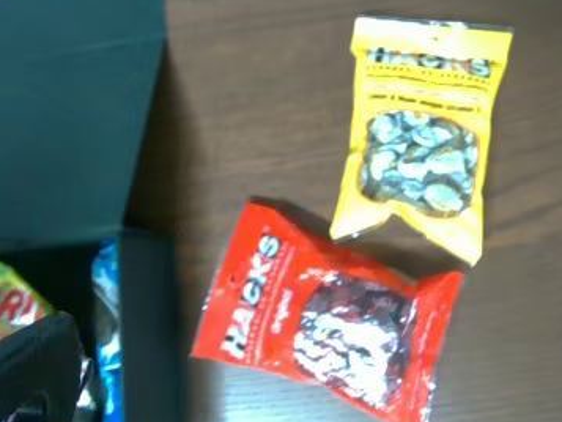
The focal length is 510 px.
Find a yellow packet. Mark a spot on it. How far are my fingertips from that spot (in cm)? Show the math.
Where the fingertips would meet: at (320, 352), depth ≈ 9.5 cm
Yellow packet: at (432, 63), depth ≈ 36.9 cm
Ahead = object depth − fingertip depth = 36.9 − 9.5 = 27.4 cm
Right of the fingertips ≈ 8.0 cm
Down from the fingertips ≈ -10.8 cm
Distance = √(ahead² + right² + down²) = √(27.4² + 8.0² + (-10.8)²) = 30.5 cm
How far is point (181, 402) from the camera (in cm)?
37.8
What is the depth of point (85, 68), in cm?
42.9
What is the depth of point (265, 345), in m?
0.351
